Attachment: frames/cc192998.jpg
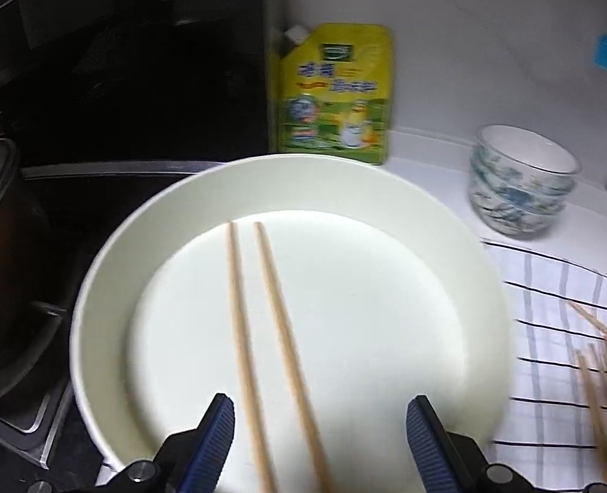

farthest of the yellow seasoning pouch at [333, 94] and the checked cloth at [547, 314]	the yellow seasoning pouch
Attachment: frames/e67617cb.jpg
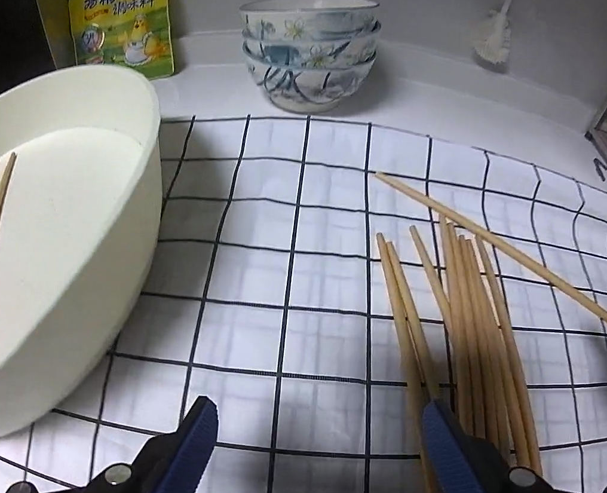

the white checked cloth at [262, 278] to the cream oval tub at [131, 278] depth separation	4.3 cm
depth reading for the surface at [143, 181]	15.5 cm
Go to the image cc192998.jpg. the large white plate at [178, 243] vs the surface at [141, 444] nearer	the surface at [141, 444]
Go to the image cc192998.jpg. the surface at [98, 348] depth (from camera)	21.6 cm
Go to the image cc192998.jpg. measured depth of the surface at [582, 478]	19.0 cm
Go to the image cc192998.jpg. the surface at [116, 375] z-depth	22.7 cm
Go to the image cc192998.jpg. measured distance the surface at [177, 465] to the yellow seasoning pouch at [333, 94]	41.7 cm
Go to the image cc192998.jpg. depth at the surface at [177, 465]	7.2 cm
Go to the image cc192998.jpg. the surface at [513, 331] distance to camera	20.1 cm
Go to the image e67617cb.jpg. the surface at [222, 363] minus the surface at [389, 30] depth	-17.7 cm
